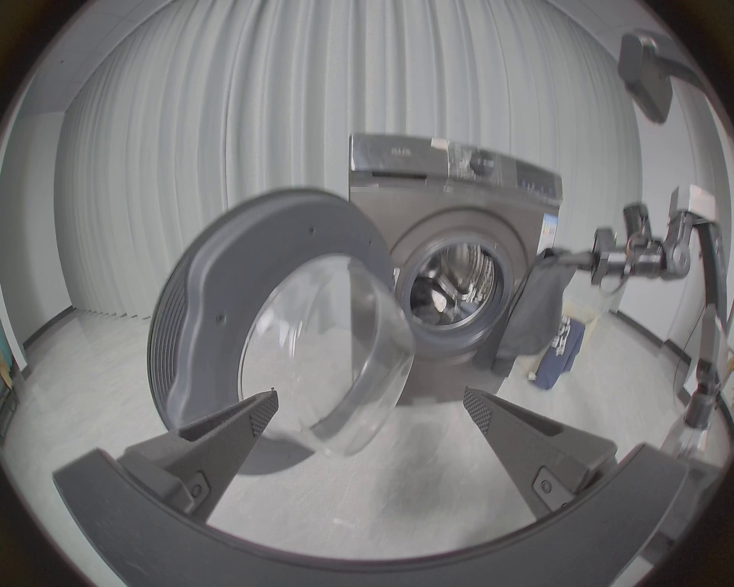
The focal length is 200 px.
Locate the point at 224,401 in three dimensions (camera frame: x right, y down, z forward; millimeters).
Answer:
(-140, 108, 155)

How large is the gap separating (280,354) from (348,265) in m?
0.153

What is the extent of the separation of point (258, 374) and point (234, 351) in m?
0.037

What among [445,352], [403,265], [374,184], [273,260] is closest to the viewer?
[273,260]

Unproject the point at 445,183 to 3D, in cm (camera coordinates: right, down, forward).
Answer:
(17.4, -24.0, 38.4)

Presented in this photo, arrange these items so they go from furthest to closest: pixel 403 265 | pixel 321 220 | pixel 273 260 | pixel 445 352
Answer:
pixel 445 352
pixel 403 265
pixel 321 220
pixel 273 260

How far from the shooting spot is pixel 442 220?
432mm

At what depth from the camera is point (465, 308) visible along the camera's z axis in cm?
76.8

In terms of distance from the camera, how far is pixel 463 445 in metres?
0.519

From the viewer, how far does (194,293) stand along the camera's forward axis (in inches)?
5.00

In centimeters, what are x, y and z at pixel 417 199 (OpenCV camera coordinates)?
(11.1, -20.5, 40.3)

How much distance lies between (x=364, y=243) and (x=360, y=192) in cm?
17.0

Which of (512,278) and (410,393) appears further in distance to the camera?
(410,393)

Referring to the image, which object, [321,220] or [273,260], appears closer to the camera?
[273,260]

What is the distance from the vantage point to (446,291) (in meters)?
0.824

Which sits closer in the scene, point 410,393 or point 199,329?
point 199,329

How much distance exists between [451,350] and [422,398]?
0.229 meters

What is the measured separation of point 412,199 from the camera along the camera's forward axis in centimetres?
40.4

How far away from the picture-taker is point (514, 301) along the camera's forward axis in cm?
51.0

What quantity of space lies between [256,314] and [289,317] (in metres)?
0.039

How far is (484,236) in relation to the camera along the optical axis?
444mm

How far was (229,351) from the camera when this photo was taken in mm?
156

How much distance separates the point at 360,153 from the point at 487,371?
77.2 cm
